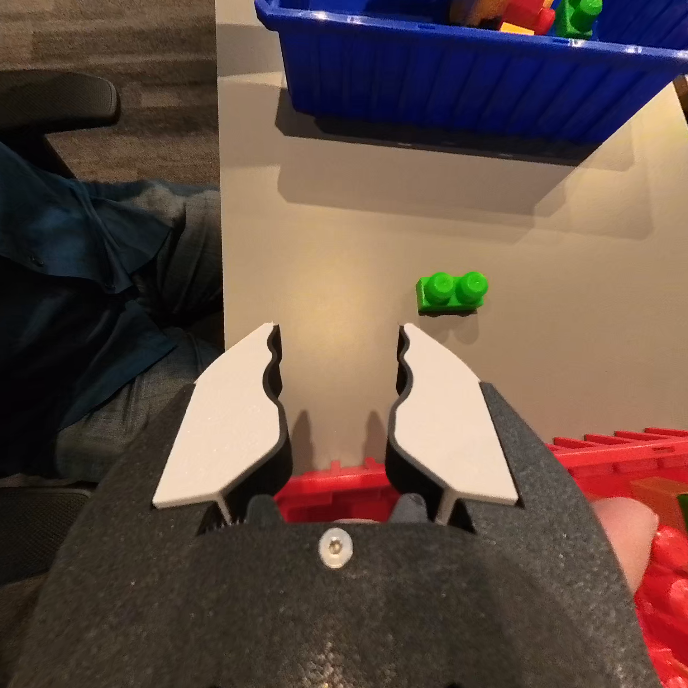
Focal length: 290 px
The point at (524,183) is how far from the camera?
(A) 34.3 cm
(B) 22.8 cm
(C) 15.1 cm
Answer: A
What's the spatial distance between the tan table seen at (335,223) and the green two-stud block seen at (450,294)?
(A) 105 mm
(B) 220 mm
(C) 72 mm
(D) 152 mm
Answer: D
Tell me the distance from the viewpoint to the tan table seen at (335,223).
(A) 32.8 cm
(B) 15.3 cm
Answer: A
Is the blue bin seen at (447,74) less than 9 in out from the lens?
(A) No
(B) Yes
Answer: A
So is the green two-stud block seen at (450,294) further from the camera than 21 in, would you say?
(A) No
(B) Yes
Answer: A
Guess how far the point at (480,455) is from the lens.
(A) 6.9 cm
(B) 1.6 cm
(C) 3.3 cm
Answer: A
